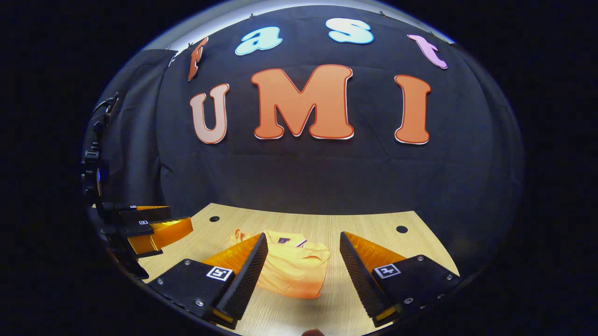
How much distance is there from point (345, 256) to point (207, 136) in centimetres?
67.4

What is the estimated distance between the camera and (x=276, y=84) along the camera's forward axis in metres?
0.411

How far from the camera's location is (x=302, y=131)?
18.83 inches

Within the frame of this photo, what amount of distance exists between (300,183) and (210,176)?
444mm

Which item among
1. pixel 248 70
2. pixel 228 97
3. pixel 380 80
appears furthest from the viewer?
pixel 228 97

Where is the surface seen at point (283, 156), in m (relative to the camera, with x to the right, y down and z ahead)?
(-0.060, -0.064, 0.533)

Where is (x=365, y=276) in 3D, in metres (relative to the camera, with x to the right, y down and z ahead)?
(0.042, 0.076, 0.067)

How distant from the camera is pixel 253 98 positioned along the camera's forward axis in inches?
17.61

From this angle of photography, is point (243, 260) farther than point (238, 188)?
No

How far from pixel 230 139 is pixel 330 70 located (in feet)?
1.524

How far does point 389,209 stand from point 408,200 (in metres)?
0.102

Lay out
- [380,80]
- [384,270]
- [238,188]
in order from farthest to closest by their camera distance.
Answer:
[238,188], [380,80], [384,270]

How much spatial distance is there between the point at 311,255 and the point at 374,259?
0.355 meters

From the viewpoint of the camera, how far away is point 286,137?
498mm

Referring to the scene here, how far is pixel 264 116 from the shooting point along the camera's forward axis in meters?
0.470

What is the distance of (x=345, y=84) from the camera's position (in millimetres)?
379

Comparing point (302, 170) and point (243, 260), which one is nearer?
point (243, 260)

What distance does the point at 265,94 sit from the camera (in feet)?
1.420

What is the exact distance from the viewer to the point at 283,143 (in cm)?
50.9

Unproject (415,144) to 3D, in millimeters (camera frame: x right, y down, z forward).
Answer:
(424, -113, 423)

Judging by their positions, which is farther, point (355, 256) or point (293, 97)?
point (293, 97)

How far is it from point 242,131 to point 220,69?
1.128ft

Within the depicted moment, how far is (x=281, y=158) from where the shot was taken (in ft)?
1.767
